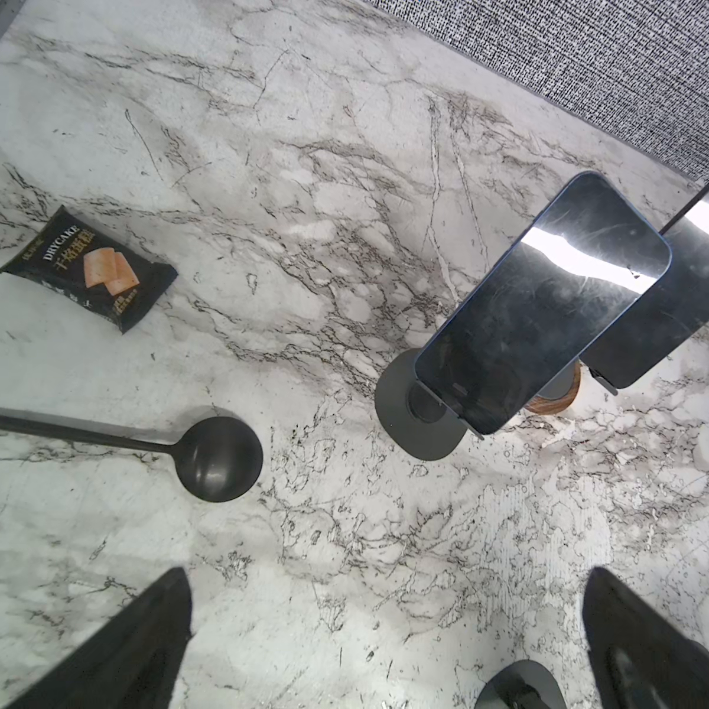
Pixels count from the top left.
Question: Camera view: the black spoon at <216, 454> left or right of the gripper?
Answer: Left.

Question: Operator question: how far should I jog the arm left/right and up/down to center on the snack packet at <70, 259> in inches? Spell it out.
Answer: Left seven inches and up one inch.

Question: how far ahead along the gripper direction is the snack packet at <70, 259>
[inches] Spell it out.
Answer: Seven inches.

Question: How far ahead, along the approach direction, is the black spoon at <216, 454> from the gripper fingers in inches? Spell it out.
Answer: Five inches.

